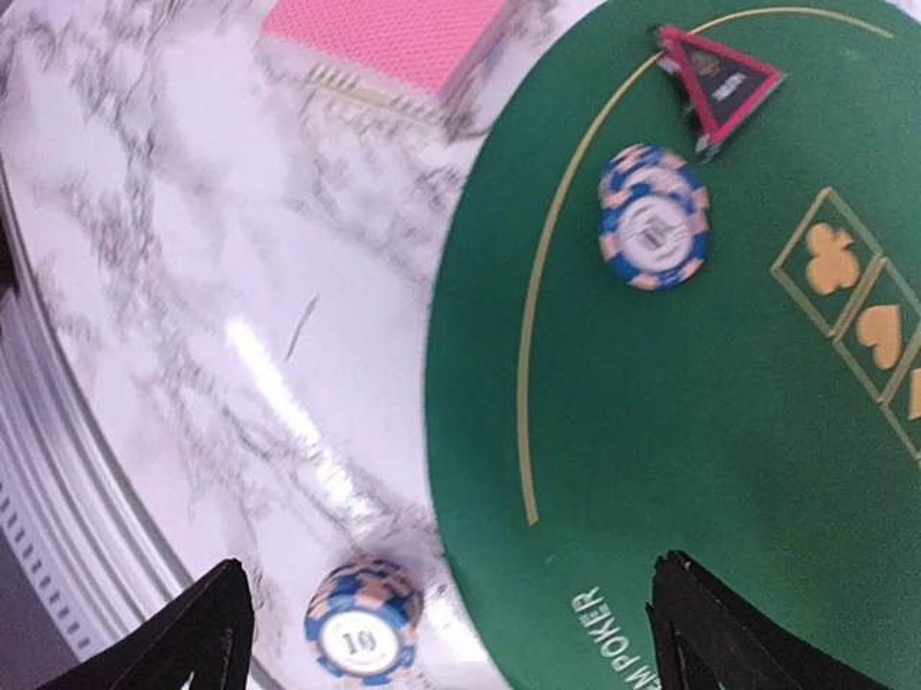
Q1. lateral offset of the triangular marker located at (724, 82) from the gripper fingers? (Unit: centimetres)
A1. right 11.9 cm

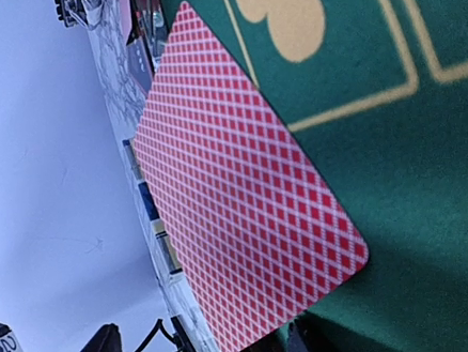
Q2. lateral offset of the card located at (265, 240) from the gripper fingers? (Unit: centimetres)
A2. right 1.3 cm

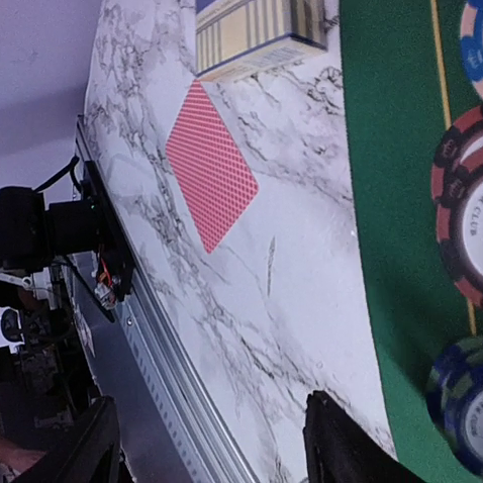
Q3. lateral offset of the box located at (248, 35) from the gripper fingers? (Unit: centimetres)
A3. right 1.4 cm

